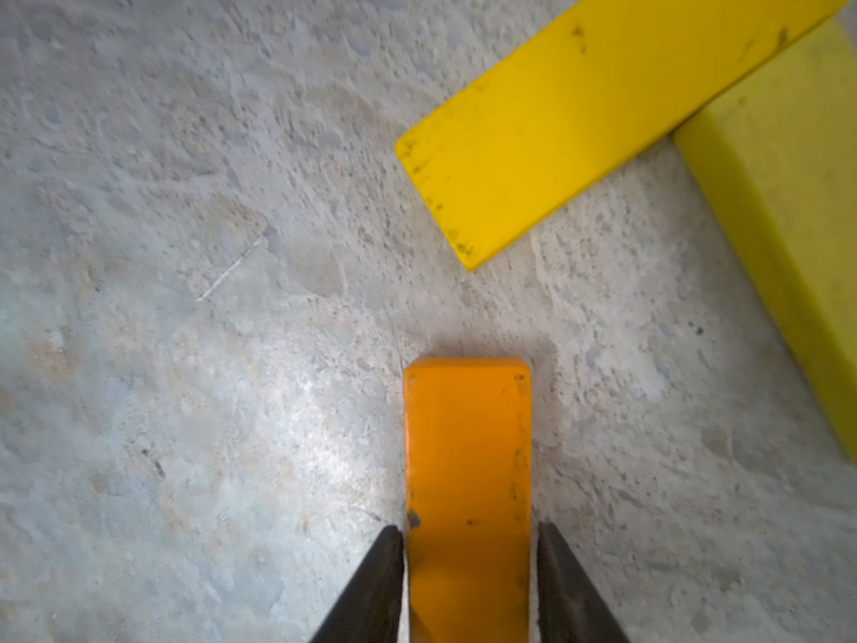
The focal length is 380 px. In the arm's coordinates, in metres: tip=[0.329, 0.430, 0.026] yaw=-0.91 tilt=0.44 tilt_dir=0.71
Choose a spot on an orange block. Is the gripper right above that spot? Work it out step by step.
Orange block: at (465, 436)
Where the gripper would land: (464, 541)
Error right in the picture ~ 0.000 m
Error up in the picture ~ 0.029 m
Picture right, in the arm's axes = (cos(yaw), sin(yaw)) = (cos(-0.91), sin(-0.91)) = (0.614, -0.790)
Picture up, in the arm's axes = (-sin(yaw), cos(yaw)) = (0.790, 0.614)
Move = error right * picture right + error up * picture up = 0.000 * (0.614, -0.790) + 0.029 * (0.790, 0.614) = (0.023, 0.018) m
Target = tip + move = (0.329, 0.430) + (0.023, 0.018) = (0.352, 0.448) m
Length of the move = sqrt(0.023**2 + 0.018**2) = 0.029 m
Lined up (within 0.02 m)? 0.029 >= 0.02, so no
